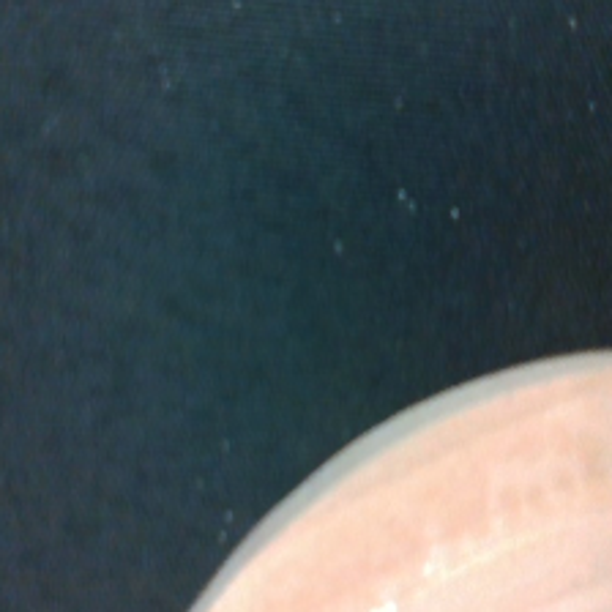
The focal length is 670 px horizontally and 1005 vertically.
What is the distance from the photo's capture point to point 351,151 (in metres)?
0.068

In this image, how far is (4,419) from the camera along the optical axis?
0.224 ft

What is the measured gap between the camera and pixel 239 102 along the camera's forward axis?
0.068 meters

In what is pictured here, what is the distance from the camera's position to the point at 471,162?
2.71 inches

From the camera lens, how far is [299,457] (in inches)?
2.73

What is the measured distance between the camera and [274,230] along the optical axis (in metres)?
0.068

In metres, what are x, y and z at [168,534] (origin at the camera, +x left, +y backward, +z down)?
(0.015, -0.069, 0.016)

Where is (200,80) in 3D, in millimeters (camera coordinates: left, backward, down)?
(12, -68, -15)

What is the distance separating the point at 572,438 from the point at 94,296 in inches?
1.82

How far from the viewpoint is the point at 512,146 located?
69 millimetres

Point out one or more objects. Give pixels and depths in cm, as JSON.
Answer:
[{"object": "coaster", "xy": [465, 506], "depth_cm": 5.8}]

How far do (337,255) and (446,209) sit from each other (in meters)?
0.012

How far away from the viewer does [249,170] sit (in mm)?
68

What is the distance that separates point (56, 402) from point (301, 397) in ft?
0.082

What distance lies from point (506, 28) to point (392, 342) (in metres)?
0.024
